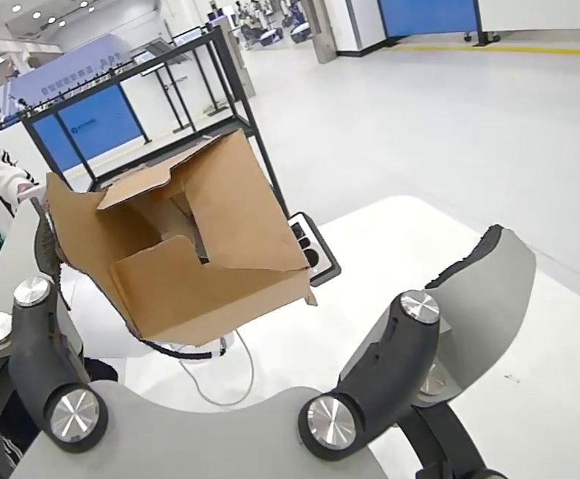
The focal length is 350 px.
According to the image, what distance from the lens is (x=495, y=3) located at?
266.0 cm

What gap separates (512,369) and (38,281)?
46.4cm

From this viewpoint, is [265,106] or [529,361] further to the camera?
[265,106]

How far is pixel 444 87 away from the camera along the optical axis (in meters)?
2.638

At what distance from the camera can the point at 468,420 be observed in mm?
400

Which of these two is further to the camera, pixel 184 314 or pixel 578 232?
pixel 578 232

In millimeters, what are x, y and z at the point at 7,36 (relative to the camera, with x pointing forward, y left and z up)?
(4076, 4094, 2897)

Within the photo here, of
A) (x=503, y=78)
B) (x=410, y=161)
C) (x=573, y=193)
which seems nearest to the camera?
(x=573, y=193)

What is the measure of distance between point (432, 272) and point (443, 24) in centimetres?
346.5

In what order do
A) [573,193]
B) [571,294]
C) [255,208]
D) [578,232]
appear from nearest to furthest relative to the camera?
[255,208], [571,294], [578,232], [573,193]

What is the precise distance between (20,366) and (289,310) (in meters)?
0.520

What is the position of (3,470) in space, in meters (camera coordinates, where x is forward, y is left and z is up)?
(0.065, 0.055, -0.046)

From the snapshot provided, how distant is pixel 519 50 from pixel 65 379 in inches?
135.98

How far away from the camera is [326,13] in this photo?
3831mm

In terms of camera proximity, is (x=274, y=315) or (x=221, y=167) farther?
(x=274, y=315)

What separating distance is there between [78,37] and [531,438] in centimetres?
591.8

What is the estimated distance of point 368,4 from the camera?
3.516 meters

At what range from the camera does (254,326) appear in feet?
1.891

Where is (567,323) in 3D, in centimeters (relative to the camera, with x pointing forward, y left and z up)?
(44.3, -29.6, -8.9)

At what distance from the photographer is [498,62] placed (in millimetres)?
2663

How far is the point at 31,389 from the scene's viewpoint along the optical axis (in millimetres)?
64

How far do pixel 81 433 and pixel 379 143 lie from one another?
7.916 feet

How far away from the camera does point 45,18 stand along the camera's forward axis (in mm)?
4131
